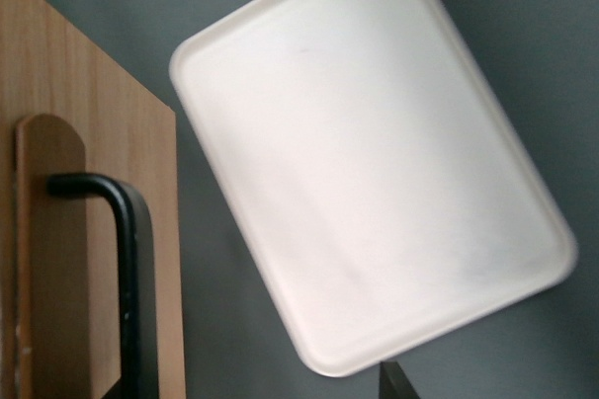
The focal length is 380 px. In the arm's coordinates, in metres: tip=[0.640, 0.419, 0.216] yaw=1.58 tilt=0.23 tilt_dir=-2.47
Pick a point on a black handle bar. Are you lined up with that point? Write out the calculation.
Black handle bar: at (134, 295)
Where the gripper would land: (311, 301)
Error right in the image ≈ -0.034 m
Error up in the image ≈ 0.033 m
Image right, in the arm's axes = (cos(yaw), sin(yaw)) = (cos(1.58), sin(1.58)) = (-0.009, 1.000)
Image up, in the arm's axes = (-sin(yaw), cos(yaw)) = (-1.000, -0.009)
Move = error right × image right + error up × image up = -0.034 × (-0.009, 1.000) + 0.033 × (-1.000, -0.009) = (-0.033, -0.034) m
Target = tip + move = (0.640, 0.419) + (-0.033, -0.034) = (0.607, 0.385) m
Distance to move = √((-0.033)² + (-0.034)²) = 0.047 m
Lined up (within 0.02 m)? 0.047 ≥ 0.02, so no
